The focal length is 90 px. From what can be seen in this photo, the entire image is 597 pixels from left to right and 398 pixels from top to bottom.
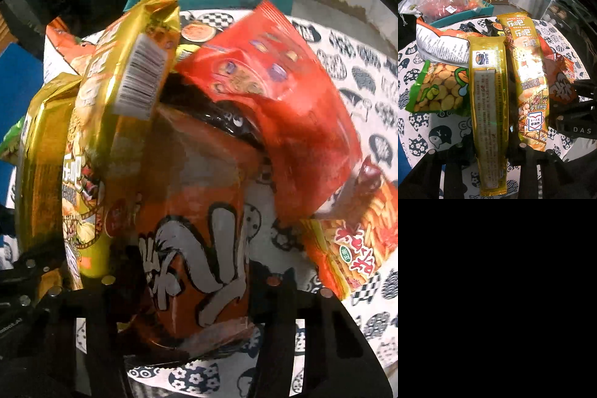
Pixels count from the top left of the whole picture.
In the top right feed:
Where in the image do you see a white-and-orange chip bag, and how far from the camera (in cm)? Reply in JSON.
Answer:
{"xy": [441, 45], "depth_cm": 8.8}

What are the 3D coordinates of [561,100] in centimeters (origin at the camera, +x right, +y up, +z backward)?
(9.0, 0.0, -10.9)

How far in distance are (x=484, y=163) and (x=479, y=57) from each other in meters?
0.099

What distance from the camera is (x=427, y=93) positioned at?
2.91 inches

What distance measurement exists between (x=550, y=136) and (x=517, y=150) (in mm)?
116

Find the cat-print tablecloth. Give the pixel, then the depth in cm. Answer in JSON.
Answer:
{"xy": [419, 137], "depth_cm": 10.2}

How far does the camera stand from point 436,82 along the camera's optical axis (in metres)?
0.081

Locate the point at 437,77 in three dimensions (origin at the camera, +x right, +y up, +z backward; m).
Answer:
(-0.063, 0.024, -0.083)

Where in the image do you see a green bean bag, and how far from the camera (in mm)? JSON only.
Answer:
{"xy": [437, 87], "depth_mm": 79}

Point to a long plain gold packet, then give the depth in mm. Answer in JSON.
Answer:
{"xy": [489, 98], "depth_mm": 77}

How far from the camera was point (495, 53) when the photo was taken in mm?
77

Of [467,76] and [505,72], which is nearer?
[505,72]

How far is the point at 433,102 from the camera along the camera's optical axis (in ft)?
0.250

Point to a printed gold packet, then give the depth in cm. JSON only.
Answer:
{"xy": [530, 76], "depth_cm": 9.4}

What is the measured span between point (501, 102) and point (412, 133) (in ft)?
0.498

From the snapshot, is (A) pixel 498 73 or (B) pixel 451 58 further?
(B) pixel 451 58

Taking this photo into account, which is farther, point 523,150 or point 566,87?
point 566,87

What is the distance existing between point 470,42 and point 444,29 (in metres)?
0.187

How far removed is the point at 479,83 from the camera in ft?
0.248

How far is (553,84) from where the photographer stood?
112 mm

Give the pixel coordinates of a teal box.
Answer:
(463, 15)

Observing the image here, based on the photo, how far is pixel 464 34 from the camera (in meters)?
0.098

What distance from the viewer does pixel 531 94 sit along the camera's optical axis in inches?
3.79
